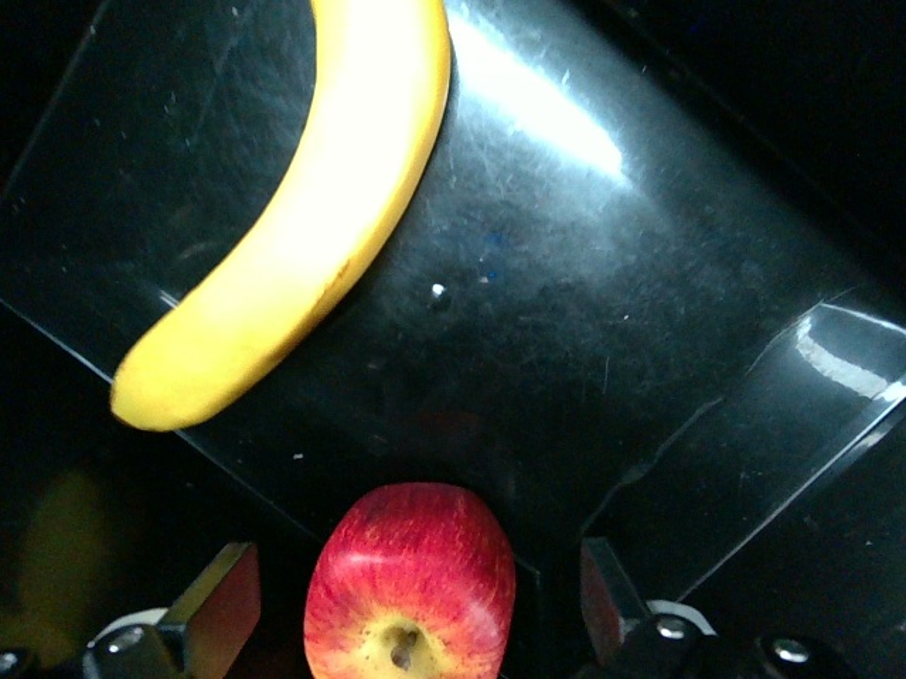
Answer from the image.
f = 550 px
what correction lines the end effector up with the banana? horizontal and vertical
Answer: 2.3 centimeters left, then 10.2 centimeters up
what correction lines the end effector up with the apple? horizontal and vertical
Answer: 0.2 centimeters left, then 0.3 centimeters down
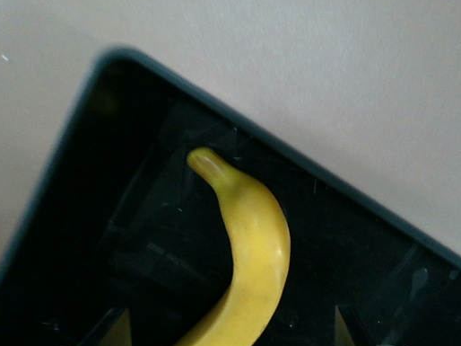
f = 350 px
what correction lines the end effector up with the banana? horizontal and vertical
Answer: 1.4 centimeters left, then 4.5 centimeters down
